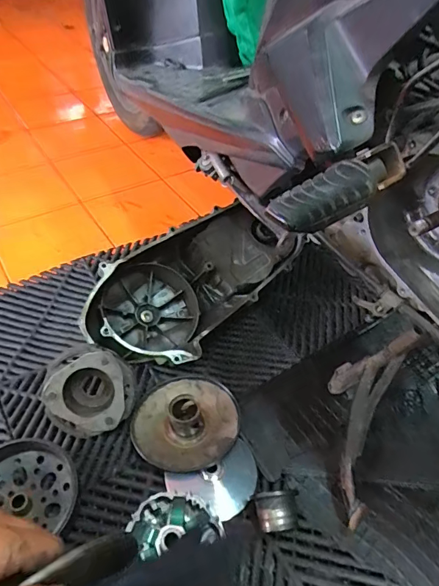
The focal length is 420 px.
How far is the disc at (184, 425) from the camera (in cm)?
56.1
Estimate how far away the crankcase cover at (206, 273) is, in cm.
69.1
